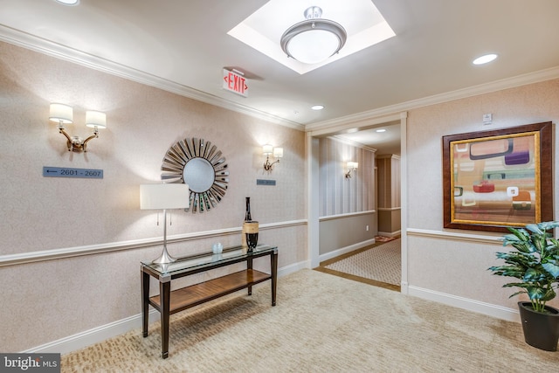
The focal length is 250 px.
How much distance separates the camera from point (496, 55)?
7.19ft

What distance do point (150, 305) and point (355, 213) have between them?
182 inches

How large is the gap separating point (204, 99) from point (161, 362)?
2.65 m

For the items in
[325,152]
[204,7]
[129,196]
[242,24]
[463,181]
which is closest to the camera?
[204,7]

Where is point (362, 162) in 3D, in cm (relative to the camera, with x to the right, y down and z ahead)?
(204, -58, 629)

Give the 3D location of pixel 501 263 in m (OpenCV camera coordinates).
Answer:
(2.38, 0.82, 2.72)

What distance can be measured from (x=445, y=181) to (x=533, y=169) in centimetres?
75

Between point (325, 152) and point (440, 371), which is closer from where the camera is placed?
point (440, 371)

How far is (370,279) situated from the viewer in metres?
3.96

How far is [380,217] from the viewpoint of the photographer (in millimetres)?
7602

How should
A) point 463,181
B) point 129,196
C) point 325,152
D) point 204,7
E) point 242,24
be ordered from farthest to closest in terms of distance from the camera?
point 325,152, point 463,181, point 129,196, point 242,24, point 204,7

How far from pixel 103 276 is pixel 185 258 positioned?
0.71 meters

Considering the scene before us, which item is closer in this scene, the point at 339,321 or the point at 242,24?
the point at 242,24

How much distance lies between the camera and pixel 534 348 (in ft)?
7.07

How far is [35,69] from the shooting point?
2010mm

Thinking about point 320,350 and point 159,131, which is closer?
point 320,350

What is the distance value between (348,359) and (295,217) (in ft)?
7.97

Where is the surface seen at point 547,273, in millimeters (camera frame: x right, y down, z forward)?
(2162, 706, 2055)

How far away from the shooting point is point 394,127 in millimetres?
4582

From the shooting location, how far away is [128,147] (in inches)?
98.0

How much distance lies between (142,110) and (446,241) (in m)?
3.71

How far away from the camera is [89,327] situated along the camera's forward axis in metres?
2.24

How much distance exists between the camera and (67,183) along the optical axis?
7.04ft
